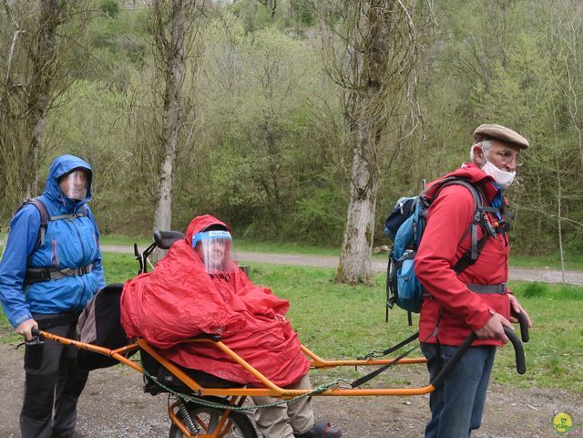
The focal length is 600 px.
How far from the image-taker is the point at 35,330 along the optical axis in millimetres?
3793

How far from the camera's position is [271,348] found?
11.3 ft

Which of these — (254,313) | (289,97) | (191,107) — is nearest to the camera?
(254,313)

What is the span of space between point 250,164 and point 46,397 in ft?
76.9

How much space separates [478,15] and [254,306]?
24590 mm

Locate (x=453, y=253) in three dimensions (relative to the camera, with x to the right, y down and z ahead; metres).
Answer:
(0.78, 0.16, 2.89)

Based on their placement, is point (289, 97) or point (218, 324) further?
point (289, 97)

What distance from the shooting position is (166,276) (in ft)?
11.3

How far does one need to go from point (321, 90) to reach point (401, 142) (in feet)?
45.3

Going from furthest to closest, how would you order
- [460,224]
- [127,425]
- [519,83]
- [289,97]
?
[289,97], [519,83], [127,425], [460,224]

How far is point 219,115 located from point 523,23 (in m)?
13.2

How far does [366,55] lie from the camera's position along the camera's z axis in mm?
10188

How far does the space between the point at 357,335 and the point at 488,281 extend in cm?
463

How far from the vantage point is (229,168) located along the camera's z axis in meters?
27.2

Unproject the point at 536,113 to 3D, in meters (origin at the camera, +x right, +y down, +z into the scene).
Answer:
(8.12, -3.48, 19.84)

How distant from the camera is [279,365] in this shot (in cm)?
344

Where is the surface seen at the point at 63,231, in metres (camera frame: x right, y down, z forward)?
(-1.59, 0.09, 4.17)

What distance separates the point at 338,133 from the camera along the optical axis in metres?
13.5

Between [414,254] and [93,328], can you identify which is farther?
[93,328]

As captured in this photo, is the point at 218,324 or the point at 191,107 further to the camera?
the point at 191,107

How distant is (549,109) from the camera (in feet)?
63.8

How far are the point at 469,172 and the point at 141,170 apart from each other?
1181cm

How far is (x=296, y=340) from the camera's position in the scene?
11.9 feet
